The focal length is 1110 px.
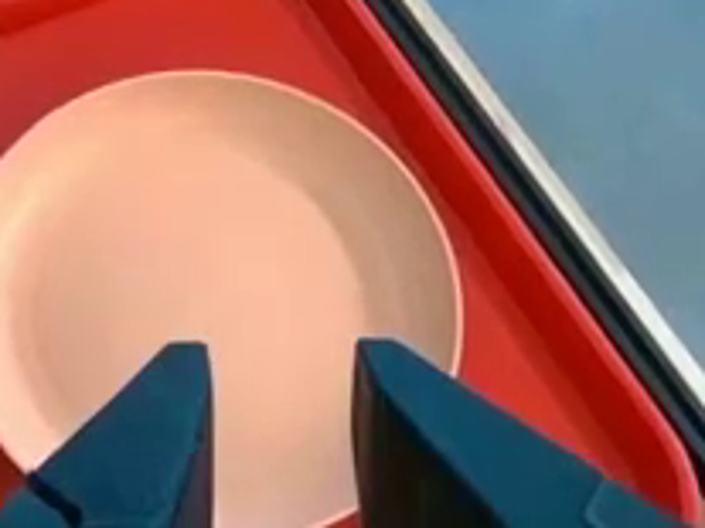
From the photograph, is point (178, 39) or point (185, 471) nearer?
point (185, 471)

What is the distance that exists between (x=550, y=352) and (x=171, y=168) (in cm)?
22.3

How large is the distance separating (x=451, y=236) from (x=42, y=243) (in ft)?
0.729

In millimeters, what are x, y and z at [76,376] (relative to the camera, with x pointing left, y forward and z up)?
(137, 538, -56)

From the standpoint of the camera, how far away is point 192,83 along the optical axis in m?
0.590

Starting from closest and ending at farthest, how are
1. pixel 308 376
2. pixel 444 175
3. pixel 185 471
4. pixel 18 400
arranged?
pixel 185 471 < pixel 18 400 < pixel 308 376 < pixel 444 175

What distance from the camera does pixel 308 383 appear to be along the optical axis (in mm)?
566

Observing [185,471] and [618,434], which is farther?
[618,434]

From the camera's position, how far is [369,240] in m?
0.597

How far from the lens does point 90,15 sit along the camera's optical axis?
635 millimetres

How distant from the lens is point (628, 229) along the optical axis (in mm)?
1698

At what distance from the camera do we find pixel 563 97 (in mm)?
1780

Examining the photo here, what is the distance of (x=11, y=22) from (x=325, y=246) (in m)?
0.224

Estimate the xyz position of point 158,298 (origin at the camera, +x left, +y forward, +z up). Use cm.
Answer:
(10.2, 56.7, -1.7)

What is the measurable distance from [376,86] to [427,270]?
12.8 centimetres

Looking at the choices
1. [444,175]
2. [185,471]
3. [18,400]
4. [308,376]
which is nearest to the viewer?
[185,471]

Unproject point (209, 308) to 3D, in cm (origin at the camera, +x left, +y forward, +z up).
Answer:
(7.5, 57.1, -2.3)

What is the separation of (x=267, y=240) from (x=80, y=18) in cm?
17.9

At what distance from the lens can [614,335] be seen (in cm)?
60.7

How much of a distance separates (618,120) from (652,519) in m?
1.767

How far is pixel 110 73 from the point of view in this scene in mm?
622

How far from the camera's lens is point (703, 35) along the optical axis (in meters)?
1.891
